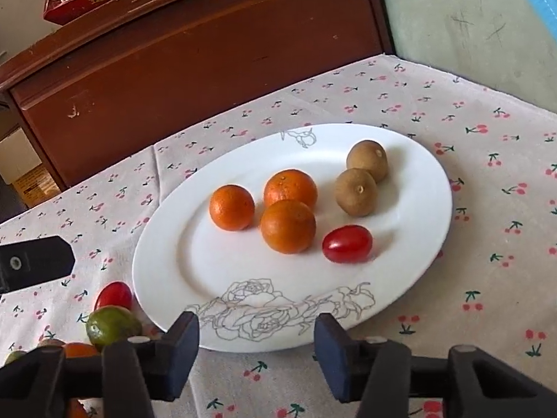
would the cherry tomato seen at (349, 244) be more than 0.015 meters across
[A] No
[B] Yes
=> [B]
Depth-wise, which is further back, the red tomato seen at (117, 293) or the cherry tomato seen at (349, 244)?
[A] the red tomato
[B] the cherry tomato
=> [A]
For a 0.011 meters opening, is the kiwi seen at (356, 191) narrow enough?
[A] Yes
[B] No
=> [B]
